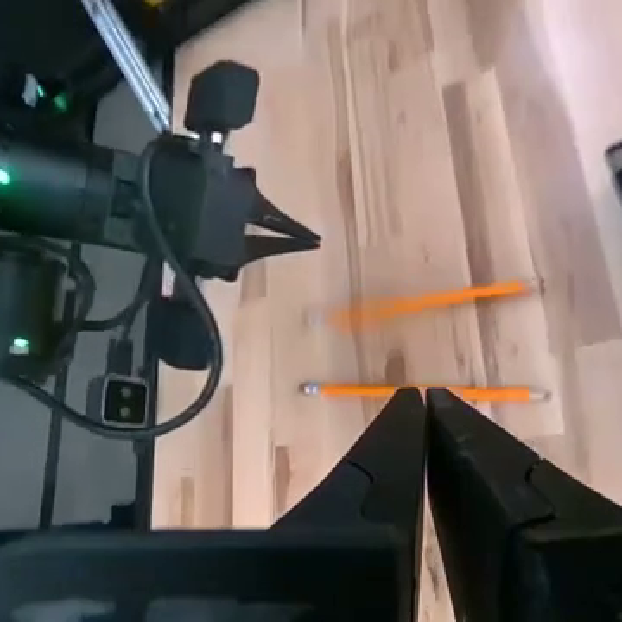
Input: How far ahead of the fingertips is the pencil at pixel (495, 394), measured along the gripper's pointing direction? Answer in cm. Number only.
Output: 21.9
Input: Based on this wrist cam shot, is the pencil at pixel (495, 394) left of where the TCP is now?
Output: no
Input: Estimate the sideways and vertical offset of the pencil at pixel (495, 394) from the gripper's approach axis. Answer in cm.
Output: 6.4 right; 11.8 down
